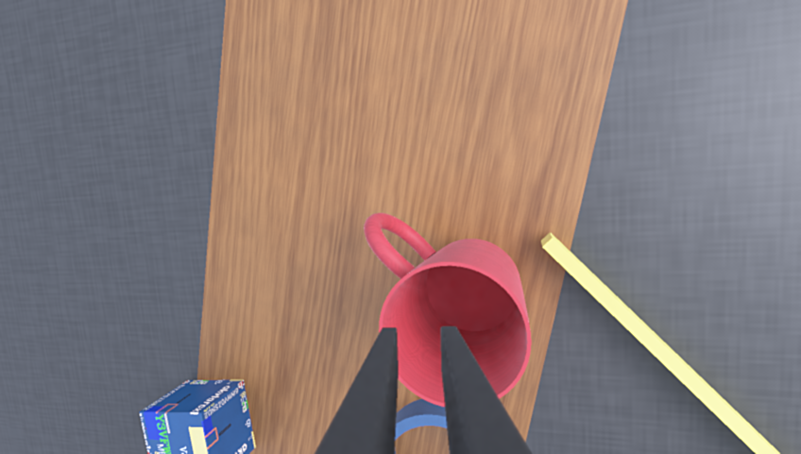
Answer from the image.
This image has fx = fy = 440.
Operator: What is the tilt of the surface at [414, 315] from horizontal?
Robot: around 87 degrees
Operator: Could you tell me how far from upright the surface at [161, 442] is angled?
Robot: around 90 degrees
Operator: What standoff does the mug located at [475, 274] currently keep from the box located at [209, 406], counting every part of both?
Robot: around 17.7 centimeters
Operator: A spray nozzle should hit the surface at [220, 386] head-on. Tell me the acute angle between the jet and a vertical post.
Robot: around 90 degrees
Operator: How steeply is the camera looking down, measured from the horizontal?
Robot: around 73 degrees
